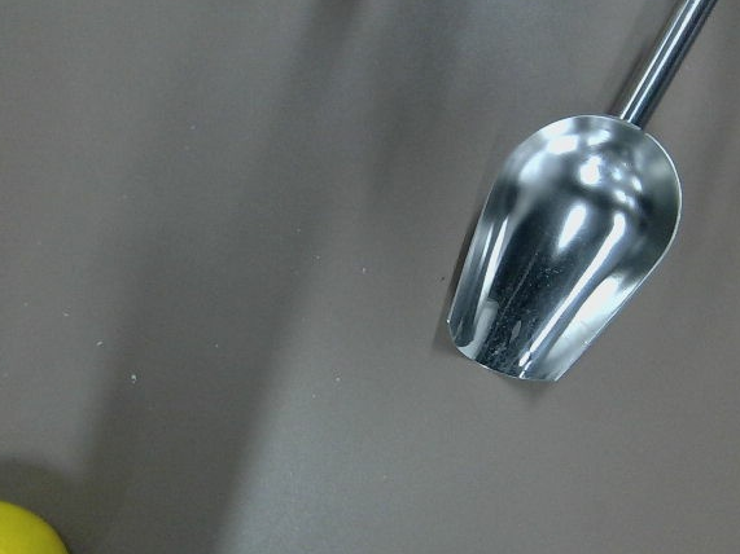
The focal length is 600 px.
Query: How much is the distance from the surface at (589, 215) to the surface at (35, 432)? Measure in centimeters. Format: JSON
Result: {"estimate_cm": 32.6}
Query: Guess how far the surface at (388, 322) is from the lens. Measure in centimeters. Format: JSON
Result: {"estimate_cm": 34.3}
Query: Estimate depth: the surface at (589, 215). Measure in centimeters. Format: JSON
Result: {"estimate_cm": 31.9}
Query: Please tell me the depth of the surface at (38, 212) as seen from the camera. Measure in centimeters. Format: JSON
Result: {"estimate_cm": 33.5}
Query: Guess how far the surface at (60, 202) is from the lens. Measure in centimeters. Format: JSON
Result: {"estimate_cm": 33.5}
